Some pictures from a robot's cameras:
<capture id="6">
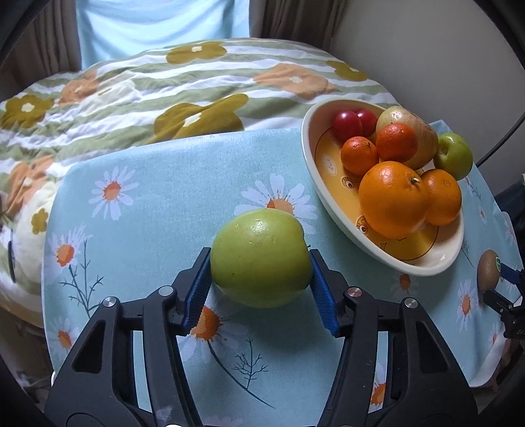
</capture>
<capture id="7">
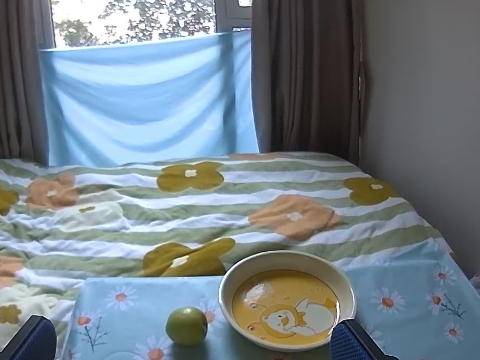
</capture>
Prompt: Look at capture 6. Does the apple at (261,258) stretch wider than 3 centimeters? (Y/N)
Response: Y

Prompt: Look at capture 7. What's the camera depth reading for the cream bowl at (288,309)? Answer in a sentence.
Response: Its depth is about 45.3 centimeters.

